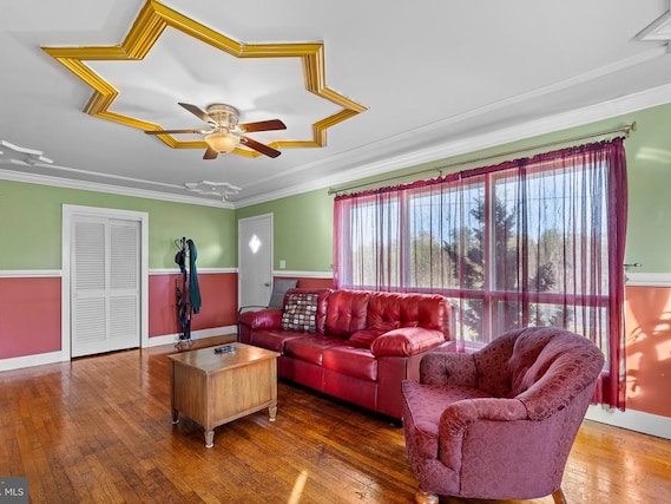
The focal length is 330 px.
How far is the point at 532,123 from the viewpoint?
297cm

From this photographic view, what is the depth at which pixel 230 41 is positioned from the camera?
189 cm

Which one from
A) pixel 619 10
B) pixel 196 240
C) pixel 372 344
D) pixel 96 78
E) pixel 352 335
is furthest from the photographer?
pixel 196 240

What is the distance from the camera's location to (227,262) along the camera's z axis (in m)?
6.36

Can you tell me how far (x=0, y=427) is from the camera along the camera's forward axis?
2.60 m

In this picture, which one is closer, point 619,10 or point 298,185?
point 619,10

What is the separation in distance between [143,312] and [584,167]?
19.4 feet

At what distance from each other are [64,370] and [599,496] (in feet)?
17.7

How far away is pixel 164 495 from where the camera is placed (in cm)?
185

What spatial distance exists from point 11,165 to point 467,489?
5616 mm

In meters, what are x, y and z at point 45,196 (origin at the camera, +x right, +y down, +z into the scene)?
(-4.01, -0.77, 4.48)

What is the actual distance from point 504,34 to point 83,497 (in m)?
3.51

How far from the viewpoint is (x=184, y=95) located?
2.46 meters

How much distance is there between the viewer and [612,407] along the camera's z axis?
2.64 metres

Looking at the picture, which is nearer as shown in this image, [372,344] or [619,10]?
[619,10]

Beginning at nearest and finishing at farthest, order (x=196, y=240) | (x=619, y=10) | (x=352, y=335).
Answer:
(x=619, y=10) < (x=352, y=335) < (x=196, y=240)

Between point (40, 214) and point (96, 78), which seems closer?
point (96, 78)

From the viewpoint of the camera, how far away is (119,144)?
3.44 meters

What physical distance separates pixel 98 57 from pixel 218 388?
2.31 m

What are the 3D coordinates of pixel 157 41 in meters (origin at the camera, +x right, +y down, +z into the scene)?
(-1.02, -1.20, 1.88)

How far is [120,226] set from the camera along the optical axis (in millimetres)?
5173

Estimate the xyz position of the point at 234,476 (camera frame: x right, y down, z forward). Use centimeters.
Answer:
(-63, 138, 204)

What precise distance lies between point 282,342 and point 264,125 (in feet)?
7.34
